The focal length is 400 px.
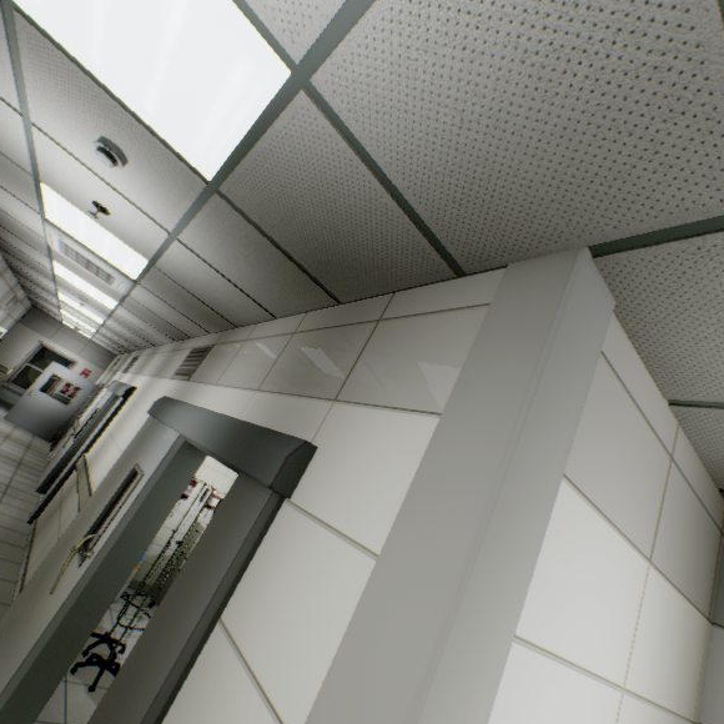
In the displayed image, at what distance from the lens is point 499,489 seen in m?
1.06

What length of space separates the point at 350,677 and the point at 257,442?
115cm

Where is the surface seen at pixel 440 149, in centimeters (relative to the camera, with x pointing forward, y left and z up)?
(129, -25, 69)

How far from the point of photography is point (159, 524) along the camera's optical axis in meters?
3.09

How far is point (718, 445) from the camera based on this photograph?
6.44 feet

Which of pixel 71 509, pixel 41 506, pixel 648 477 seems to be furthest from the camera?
pixel 41 506

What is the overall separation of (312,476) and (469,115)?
1.43 m

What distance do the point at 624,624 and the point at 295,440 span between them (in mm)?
1531

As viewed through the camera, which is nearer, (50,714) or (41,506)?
(50,714)

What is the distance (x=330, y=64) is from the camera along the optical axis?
1224 mm

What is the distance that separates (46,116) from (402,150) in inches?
90.0

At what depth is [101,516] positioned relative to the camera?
3365 mm

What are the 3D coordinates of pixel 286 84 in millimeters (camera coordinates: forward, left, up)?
(1377, 261, 959)

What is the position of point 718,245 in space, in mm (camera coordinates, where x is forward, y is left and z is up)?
(1135, -1023, 335)

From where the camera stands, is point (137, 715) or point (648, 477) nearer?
point (137, 715)

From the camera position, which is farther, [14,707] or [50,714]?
[50,714]

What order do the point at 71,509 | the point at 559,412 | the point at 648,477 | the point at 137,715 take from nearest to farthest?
the point at 559,412 < the point at 137,715 < the point at 648,477 < the point at 71,509

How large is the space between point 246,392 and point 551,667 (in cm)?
231

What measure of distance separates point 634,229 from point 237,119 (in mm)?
1507

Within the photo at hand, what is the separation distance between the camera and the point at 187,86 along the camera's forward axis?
62.5 inches

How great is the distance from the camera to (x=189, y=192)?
2.29 metres

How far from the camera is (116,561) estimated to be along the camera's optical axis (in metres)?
2.93
